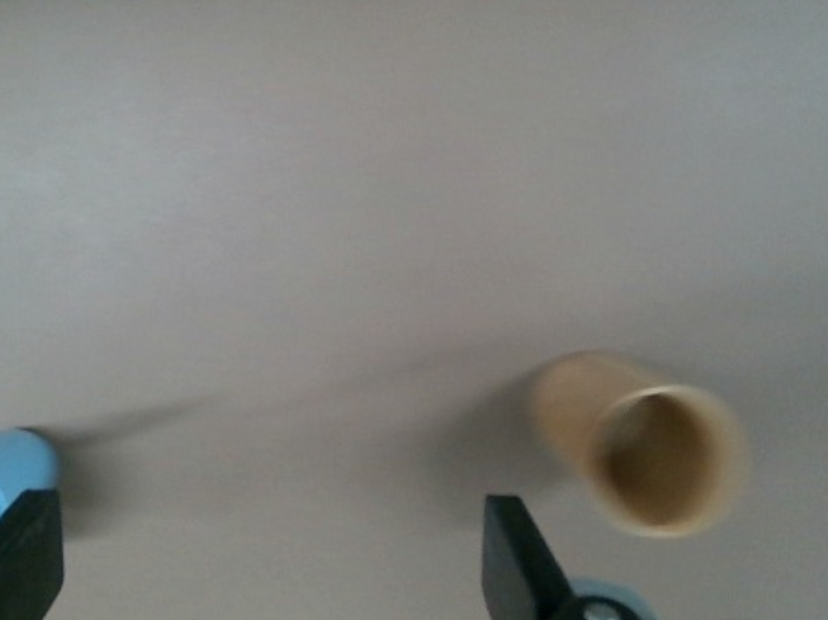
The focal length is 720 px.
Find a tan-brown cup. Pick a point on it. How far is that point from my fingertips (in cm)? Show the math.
Where the fingertips would meet: at (280, 511), depth ≈ 16.4 cm
Tan-brown cup: at (654, 442), depth ≈ 47.8 cm
Ahead = object depth - fingertip depth = 47.8 - 16.4 = 31.4 cm
Right of the fingertips ≈ 22.9 cm
Down from the fingertips ≈ 6.9 cm
Distance = √(ahead² + right² + down²) = √(31.4² + 22.9² + 6.9²) = 39.5 cm
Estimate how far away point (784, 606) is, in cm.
52.1
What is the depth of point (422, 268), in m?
0.519
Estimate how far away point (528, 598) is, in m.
0.116
